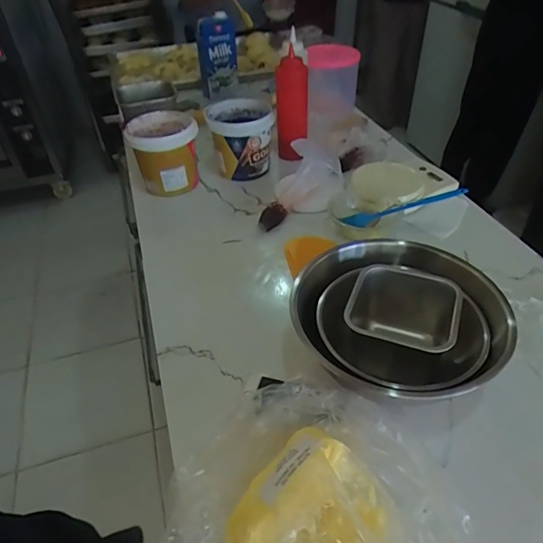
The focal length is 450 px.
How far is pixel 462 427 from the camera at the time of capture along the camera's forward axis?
49.3cm

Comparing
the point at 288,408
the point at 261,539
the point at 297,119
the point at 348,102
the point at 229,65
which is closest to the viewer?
the point at 261,539

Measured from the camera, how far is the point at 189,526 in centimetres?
38.0

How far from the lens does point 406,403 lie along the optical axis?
1.673 feet

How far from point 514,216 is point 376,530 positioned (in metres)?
1.882

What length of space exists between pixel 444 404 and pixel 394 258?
7.09 inches

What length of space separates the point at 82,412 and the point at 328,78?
130.5 centimetres

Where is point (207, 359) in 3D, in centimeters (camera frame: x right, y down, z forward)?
(-8.3, 11.4, 57.9)

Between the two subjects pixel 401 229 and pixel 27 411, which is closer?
pixel 401 229

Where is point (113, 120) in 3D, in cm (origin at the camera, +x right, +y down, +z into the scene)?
(-76.1, -72.8, 215.0)

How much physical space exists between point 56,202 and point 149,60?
1.035 meters

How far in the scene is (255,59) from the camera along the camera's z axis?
1318 millimetres

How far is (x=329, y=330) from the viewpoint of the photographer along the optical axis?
546 millimetres

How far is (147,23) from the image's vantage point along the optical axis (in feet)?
6.964

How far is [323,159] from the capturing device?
752mm

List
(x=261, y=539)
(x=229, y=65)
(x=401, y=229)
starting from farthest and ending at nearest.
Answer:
(x=229, y=65) → (x=401, y=229) → (x=261, y=539)

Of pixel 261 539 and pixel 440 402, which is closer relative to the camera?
pixel 261 539

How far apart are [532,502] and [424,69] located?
220.2 centimetres

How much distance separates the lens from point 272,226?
775 millimetres

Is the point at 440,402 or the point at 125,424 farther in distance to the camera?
the point at 125,424

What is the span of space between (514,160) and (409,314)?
1615 millimetres

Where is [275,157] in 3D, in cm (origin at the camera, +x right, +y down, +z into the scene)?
(0.9, -24.2, 95.3)

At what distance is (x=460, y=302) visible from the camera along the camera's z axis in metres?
0.505
